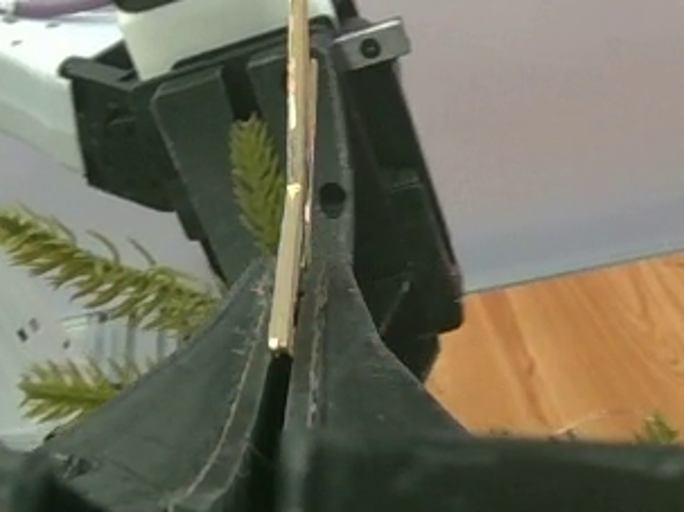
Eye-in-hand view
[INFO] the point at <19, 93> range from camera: 41.8 centimetres.
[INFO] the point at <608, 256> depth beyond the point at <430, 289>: 71.9 centimetres.
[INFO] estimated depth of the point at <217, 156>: 25.7 centimetres.
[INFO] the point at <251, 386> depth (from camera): 9.5 centimetres.
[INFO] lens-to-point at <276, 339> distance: 10.8 centimetres.
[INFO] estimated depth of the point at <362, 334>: 11.1 centimetres.
